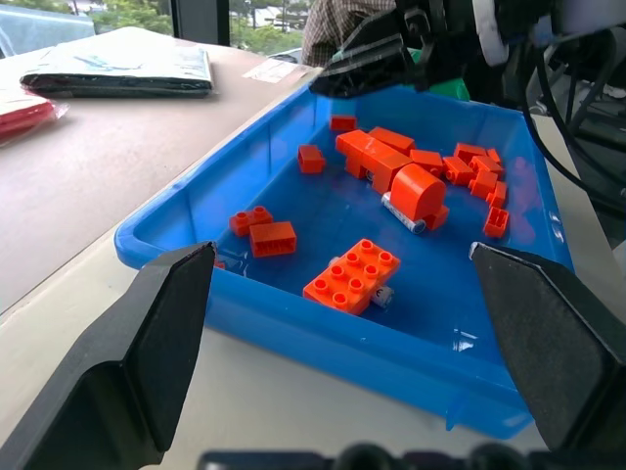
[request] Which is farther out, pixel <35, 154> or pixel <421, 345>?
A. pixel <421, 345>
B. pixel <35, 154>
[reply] B
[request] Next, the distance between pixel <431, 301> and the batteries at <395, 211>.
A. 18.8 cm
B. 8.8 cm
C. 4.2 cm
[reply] B
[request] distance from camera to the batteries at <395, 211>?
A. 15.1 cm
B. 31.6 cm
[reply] B
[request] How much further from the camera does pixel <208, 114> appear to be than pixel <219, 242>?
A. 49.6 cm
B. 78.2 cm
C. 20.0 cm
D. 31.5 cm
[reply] C
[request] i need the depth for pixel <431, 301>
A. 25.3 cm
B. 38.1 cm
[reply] A
